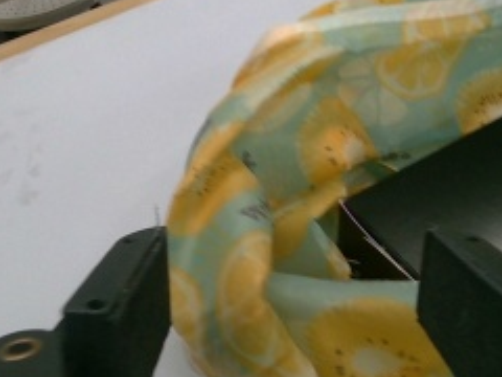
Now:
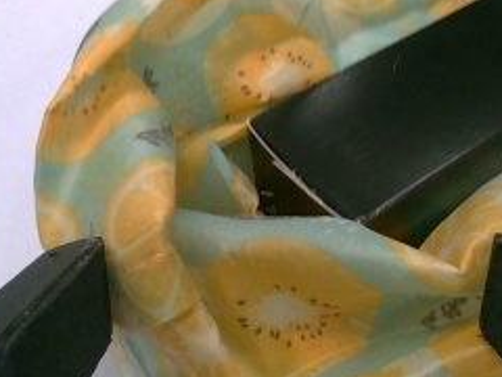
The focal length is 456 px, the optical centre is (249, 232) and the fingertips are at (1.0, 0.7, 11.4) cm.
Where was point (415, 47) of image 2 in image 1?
[479, 142]
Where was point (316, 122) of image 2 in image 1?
[401, 207]
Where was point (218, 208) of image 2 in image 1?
[314, 273]
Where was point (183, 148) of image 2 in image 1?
[279, 220]
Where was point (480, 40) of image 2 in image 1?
out of view
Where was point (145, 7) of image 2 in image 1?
[248, 108]
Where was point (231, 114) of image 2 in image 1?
[317, 183]
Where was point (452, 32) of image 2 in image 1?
out of view
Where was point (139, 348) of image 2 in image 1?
out of view
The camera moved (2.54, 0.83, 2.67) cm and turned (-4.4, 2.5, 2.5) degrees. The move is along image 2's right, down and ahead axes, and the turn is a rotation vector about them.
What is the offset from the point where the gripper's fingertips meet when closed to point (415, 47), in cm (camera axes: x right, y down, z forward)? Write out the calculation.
Match in image 1: (479, 142)
Lens distortion: small
Corrected for the turn = (479, 142) rotated by (4.4, -2.5, -2.5) degrees = (454, 98)
Parallax in y = 98 - 47 = 51 px
Pixels from centre = 98 - 232 = -134 px
Depth = (focal length * move down - pixels from centre * move ahead) / parallax = (456 * 0.83 - (-134) * 2.67) / 51 = (378.48 - (-357.78)) / 51 = 736.26 / 51 = 14.4 cm
Right of the camera = (x - centre x) * depth / focal length = (415 - 249) * 14.4 / 456 = 5.2 cm
Down from the camera = (y - centre y) * depth / focal length = (47 - 232) * 14.4 / 456 = -5.8 cm
Offset = (right, down, depth) - fingertips = (5.2, -5.8, 14.4) - (1.0, 0.7, 11.4) = (4.2, -6.5, 3.0) cm
Between the fingers? no
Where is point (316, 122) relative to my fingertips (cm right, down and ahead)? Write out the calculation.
Match in image 1: (401, 207)
Lens distortion: small
Corrected for the turn = (401, 207) rotated by (4.4, -2.5, -2.5) degrees = (378, 166)
Parallax in x = 378 - 316 = 62 px
Pixels from centre = 378 - 249 = 129 px
Depth = (focal length * move right - pixels from centre * move ahead) / parallax = (456 * 2.54 - 129 * 2.67) / 62 = (1158.24 - 344.43) / 62 = 813.81 / 62 = 13.1 cm
Right of the camera = (x - centre x) * depth / focal length = (316 - 249) * 13.1 / 456 = 1.9 cm
Down from the camera = (y - centre y) * depth / focal length = (122 - 232) * 13.1 / 456 = -3.2 cm
Offset = (right, down, depth) - fingertips = (1.9, -3.2, 13.1) - (1.0, 0.7, 11.4) = (0.9, -3.9, 1.7) cm
Between the fingers? no
